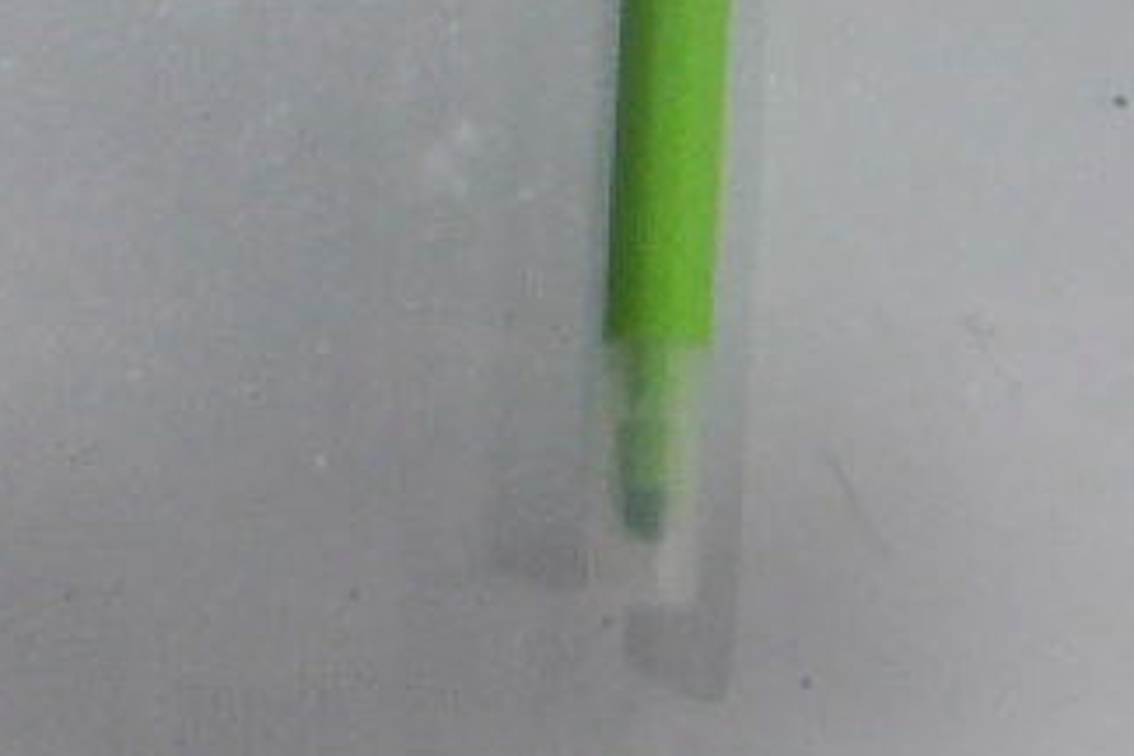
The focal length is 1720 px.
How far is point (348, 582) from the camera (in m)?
0.246
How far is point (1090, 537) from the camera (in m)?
0.248
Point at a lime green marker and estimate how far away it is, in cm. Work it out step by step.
Pixel: (666, 208)
Edge pixels: (616, 120), (721, 125)
Size in the image = √((721 − 616)² + (125 − 120)²) = 105 px
Actual size ≈ 1.5 cm
Distance = focal length × actual size ÷ size in the image = 1720 × 1.5 ÷ 105 = 24.6 cm
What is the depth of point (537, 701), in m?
0.245
